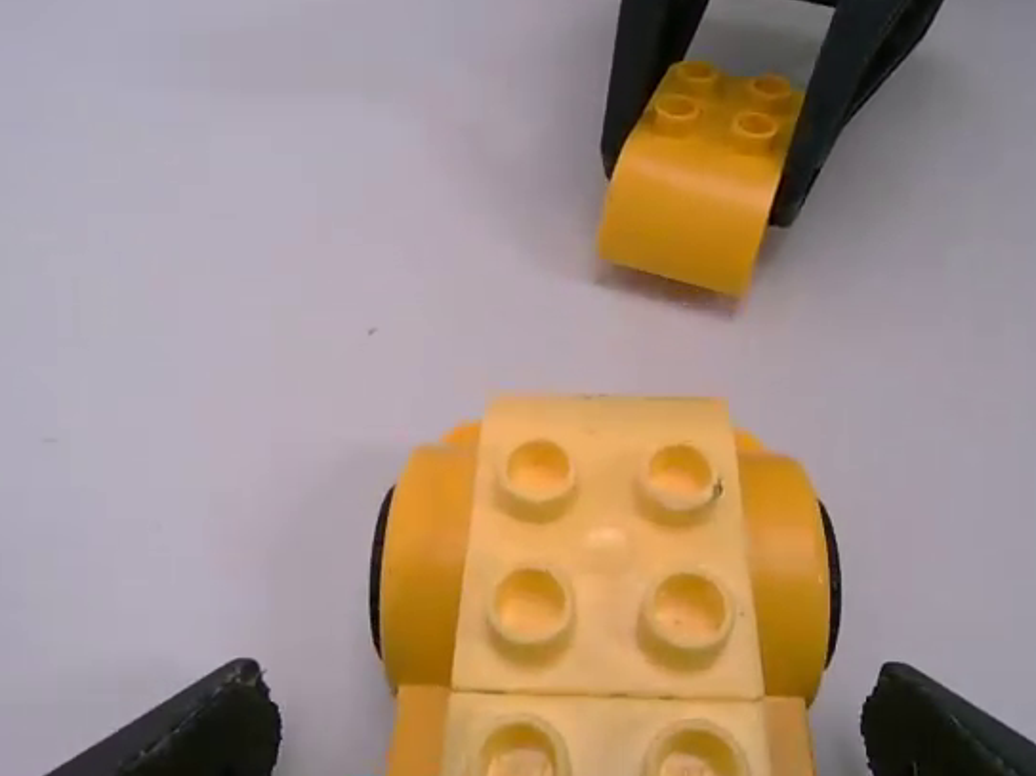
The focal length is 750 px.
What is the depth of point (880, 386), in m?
0.150
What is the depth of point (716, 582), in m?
0.079
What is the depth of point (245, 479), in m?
0.136
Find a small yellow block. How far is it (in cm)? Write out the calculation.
Position in the image: (701, 161)
Edges: (622, 148), (776, 192)
Apparent span = sqrt((776 - 622)**2 + (192 - 148)**2) = 160 px
Real span ~ 3.2 cm
Depth = focal length * real span / apparent span = 750 * 3.2 / 160 = 15.0 cm
